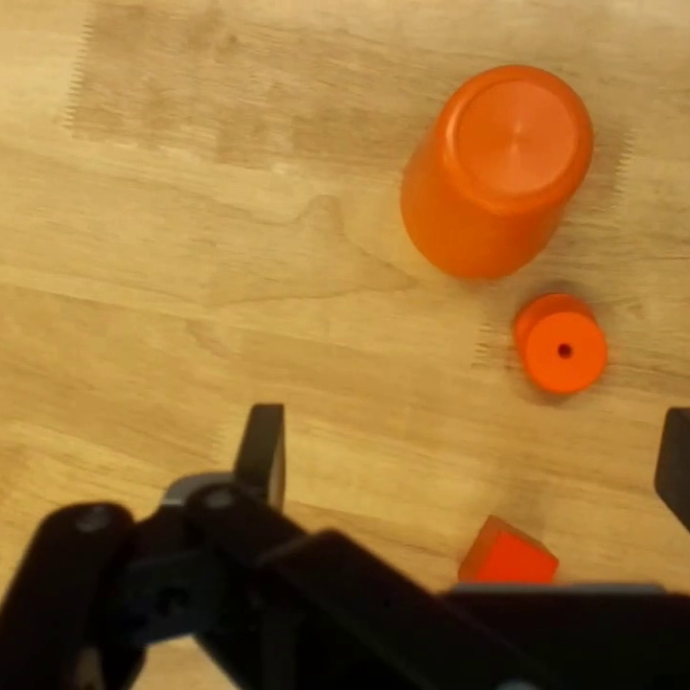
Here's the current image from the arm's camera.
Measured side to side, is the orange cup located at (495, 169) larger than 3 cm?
yep
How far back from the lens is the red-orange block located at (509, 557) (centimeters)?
29.3 cm
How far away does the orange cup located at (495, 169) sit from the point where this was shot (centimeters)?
25.2 cm
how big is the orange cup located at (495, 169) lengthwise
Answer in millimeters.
96 mm
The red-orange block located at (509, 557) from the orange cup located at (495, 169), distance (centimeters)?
15.8 cm
